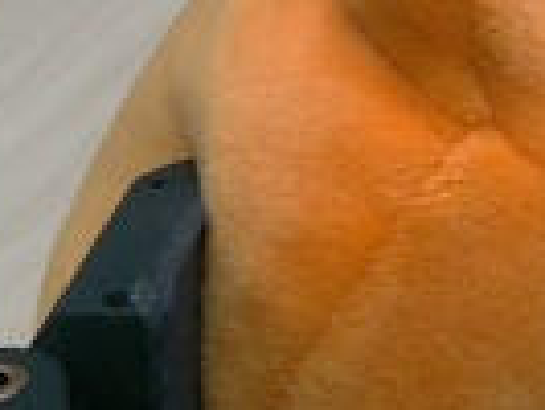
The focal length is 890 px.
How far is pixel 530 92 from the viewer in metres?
0.08

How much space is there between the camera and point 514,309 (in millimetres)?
79

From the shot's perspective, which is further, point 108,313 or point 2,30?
point 2,30

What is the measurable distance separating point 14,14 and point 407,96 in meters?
0.35

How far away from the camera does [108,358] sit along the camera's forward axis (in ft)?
0.23

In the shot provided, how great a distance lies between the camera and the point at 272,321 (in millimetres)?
83

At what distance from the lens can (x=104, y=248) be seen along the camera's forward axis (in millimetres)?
81

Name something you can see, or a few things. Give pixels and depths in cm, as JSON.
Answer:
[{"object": "plush toy", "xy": [444, 84], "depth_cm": 8.3}]

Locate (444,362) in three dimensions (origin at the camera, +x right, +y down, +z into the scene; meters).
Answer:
(0.016, 0.014, 0.080)

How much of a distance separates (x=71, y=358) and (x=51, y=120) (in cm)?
27.2

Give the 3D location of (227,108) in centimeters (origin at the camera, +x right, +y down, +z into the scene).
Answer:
(-0.4, -1.0, 9.0)

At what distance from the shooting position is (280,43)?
0.09 metres

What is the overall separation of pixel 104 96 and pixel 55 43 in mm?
56

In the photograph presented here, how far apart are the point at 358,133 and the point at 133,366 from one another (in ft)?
0.10

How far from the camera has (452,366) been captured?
7.9cm

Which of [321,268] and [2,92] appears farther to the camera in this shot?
[2,92]

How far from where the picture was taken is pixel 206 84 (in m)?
0.09

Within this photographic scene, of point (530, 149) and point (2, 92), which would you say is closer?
point (530, 149)
